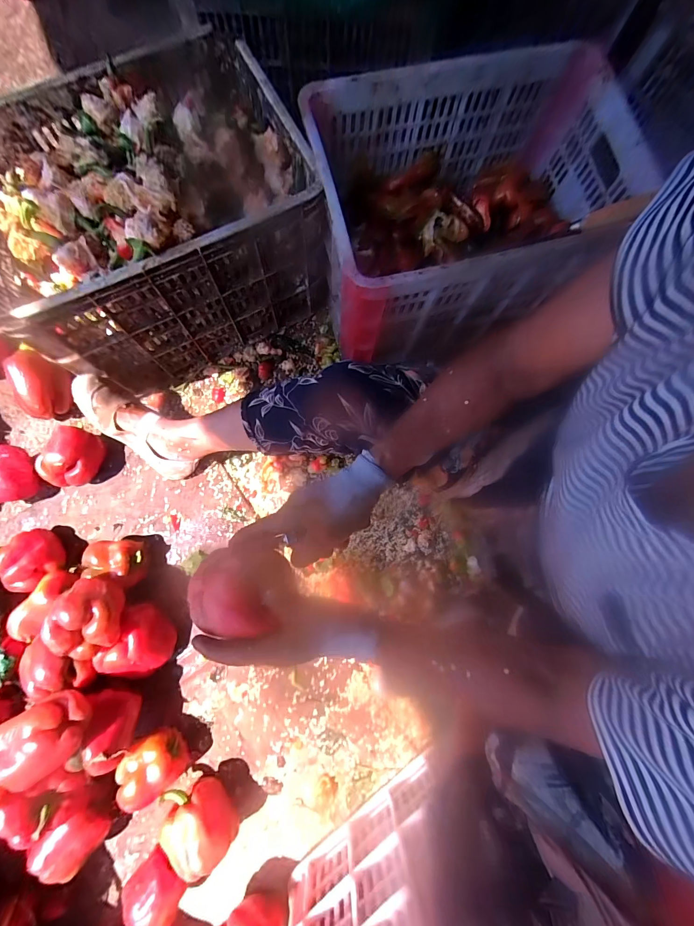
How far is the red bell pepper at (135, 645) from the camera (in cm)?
60.9
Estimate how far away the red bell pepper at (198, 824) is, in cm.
56.5
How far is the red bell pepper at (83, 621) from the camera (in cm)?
55.3
